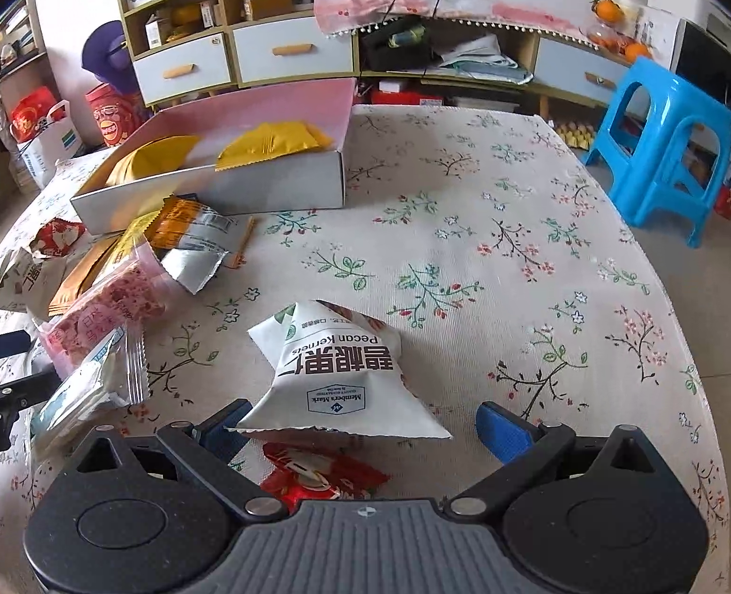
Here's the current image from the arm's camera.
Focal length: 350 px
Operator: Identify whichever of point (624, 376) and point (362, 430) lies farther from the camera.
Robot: point (624, 376)
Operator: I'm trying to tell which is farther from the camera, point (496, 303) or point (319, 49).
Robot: point (319, 49)
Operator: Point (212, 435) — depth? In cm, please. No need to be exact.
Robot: 9
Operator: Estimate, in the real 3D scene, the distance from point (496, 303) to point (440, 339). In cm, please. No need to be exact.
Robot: 4
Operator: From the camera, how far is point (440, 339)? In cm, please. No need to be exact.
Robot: 18
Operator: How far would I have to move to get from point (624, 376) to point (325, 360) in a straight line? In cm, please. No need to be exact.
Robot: 16
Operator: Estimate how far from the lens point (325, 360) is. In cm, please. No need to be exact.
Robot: 12
